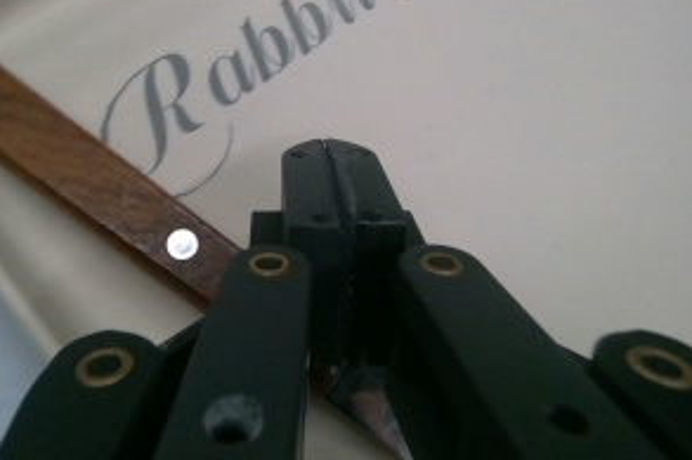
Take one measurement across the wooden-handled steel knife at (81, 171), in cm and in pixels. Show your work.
Physical size ~ 1.4 cm
Edges: (61, 201), (100, 144)
Size in the image = sqrt((100 - 61)**2 + (201 - 144)**2) = 69 px
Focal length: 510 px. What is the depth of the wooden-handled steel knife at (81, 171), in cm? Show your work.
Distance = focal length * physical size / size in the image = 510 * 1.4 / 69 = 10.3 cm
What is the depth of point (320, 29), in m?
0.133
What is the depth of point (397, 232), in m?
0.077
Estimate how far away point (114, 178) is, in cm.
10.4
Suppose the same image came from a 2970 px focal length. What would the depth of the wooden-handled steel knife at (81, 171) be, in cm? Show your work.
Distance = focal length * physical size / size in the image = 2970 * 1.4 / 69 = 60.3 cm
